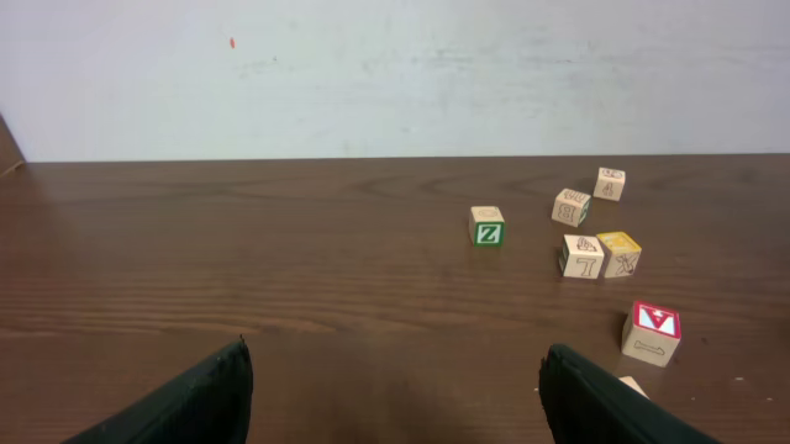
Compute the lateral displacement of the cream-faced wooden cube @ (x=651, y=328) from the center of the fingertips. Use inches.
7.0 inches right
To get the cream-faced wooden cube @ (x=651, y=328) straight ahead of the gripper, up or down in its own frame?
down
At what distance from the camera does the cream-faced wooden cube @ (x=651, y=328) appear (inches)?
~11.0 inches
